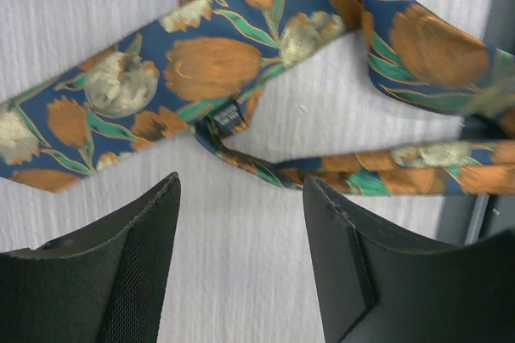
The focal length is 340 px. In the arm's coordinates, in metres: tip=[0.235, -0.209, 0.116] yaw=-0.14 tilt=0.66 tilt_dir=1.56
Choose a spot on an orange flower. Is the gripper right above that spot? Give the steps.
Orange flower: at (441, 54)
Spot straight below the gripper: (259, 135)
Gap right in the picture ≈ 0.103 m
Gap up in the picture ≈ 0.058 m
Picture right, in the arm's axes = (cos(yaw), sin(yaw)) = (cos(-0.14), sin(-0.14)) = (0.990, -0.140)
Picture up, in the arm's axes = (-sin(yaw), cos(yaw)) = (0.140, 0.990)
Move = gap right × picture right + gap up × picture up = 0.103 × (0.990, -0.140) + 0.058 × (0.140, 0.990) = (0.110, 0.043) m
Target = tip + move = (0.235, -0.209) + (0.110, 0.043) = (0.345, -0.166) m
Length of the move = √(0.110² + 0.043²) = 0.118 m
Lined up (within 0.02 m)? 0.118 ≥ 0.02, so no
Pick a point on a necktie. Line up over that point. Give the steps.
Necktie: at (194, 70)
Spot straight below the gripper: (259, 135)
Gap right in the picture ≈ -0.040 m
Gap up in the picture ≈ 0.048 m
Picture right, in the arm's axes = (cos(yaw), sin(yaw)) = (cos(-0.14), sin(-0.14)) = (0.990, -0.140)
Picture up, in the arm's axes = (-sin(yaw), cos(yaw)) = (0.140, 0.990)
Move = gap right × picture right + gap up × picture up = -0.040 × (0.990, -0.140) + 0.048 × (0.140, 0.990) = (-0.033, 0.053) m
Target = tip + move = (0.235, -0.209) + (-0.033, 0.053) = (0.202, -0.156) m
Length of the move = √((-0.033)² + 0.053²) = 0.062 m
Lined up before moving (within 0.02 m)? 0.062 ≥ 0.02, so no
